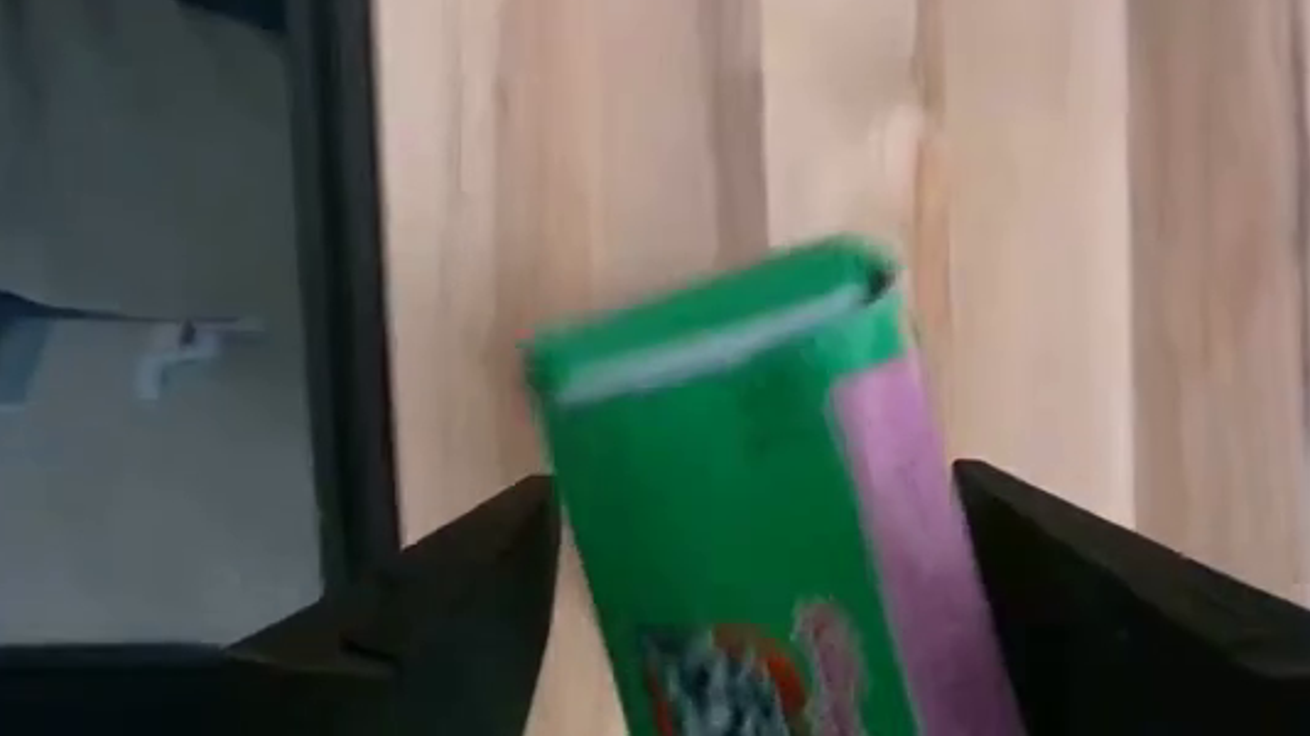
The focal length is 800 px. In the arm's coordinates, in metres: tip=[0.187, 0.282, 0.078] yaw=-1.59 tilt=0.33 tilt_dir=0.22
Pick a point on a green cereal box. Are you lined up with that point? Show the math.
Green cereal box: at (761, 528)
Going straight down, the gripper lands at: (766, 492)
Gap right in the image ~ 0.000 m
Gap up in the image ~ 0.005 m, after correcting for the viewing angle (in raw pixels, the point is below the landing spot)
Image right, in the arm's axes = (cos(yaw), sin(yaw)) = (cos(-1.59), sin(-1.59)) = (-0.019, -1.000)
Image up, in the arm's axes = (-sin(yaw), cos(yaw)) = (1.000, -0.019)
Move = gap right * image right + gap up * image up = 0.000 * (-0.019, -1.000) + 0.005 * (1.000, -0.019) = (0.005, 0.000) m
New position = tip + move = (0.187, 0.282) + (0.005, 0.000) = (0.192, 0.282) m
Length of the move = sqrt(0.005**2 + 0.000**2) = 0.005 m
Lined up (within 0.02 m)? 0.005 < 0.02, so yes
